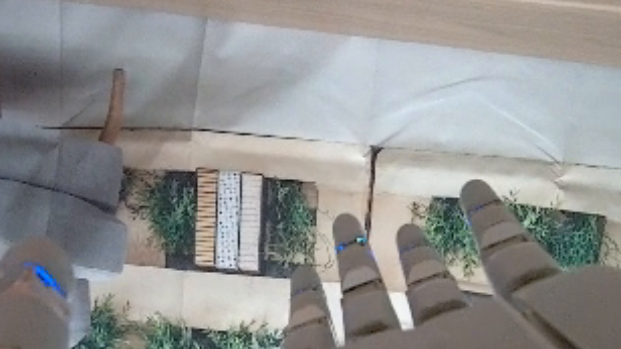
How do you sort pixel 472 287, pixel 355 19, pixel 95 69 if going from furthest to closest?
pixel 95 69 > pixel 472 287 > pixel 355 19

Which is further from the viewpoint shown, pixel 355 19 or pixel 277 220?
pixel 277 220

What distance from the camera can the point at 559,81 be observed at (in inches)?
21.92

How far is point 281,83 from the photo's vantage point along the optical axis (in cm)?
60.8

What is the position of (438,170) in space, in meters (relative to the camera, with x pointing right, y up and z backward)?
(0.168, 0.003, -0.592)

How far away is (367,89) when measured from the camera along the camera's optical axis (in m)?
0.604

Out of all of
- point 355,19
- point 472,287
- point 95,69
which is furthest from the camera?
point 95,69

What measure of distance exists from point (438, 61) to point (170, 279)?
44.7 centimetres

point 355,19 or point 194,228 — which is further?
point 194,228

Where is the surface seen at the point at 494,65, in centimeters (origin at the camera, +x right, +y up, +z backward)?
(22.7, 12.1, -56.9)

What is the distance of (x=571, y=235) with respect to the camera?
55.1cm

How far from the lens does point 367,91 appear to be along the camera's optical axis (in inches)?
23.79

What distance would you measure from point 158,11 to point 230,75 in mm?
128

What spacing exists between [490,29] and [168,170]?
0.425m

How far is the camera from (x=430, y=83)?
58.9 cm

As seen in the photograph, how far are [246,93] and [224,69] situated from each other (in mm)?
43

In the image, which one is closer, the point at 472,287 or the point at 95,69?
the point at 472,287

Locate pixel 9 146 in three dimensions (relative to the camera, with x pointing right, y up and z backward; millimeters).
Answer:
(-467, 38, -694)

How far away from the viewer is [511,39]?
19.56 inches

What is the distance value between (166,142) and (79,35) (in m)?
0.200

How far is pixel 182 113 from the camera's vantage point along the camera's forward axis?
0.623 metres

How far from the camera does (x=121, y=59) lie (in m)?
0.657

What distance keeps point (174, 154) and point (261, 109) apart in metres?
0.131
